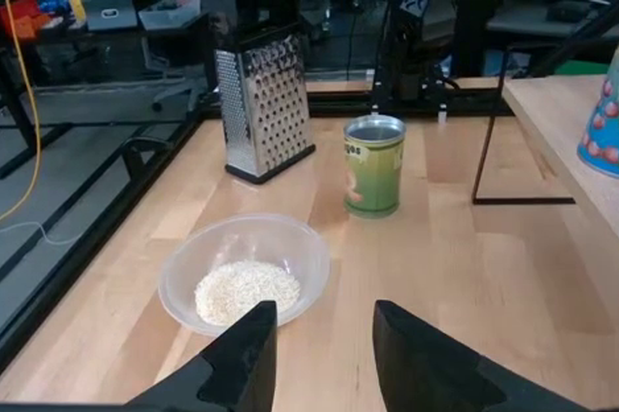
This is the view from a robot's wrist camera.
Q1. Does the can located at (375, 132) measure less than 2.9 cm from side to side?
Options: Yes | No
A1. No

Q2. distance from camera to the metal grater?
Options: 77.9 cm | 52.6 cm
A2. 52.6 cm

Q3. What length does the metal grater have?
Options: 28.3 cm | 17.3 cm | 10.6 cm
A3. 17.3 cm

